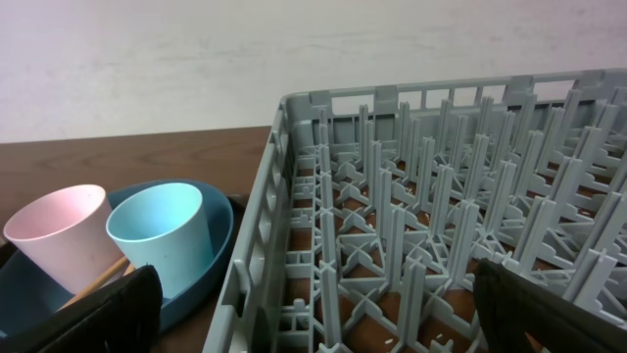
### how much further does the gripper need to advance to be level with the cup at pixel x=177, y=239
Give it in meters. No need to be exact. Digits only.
0.13

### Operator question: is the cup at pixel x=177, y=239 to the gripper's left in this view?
yes

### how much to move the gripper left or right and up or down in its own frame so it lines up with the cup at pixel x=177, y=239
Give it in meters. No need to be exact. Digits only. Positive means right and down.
-0.11, 0.08

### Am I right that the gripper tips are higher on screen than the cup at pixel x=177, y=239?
no

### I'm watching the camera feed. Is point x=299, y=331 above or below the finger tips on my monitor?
below

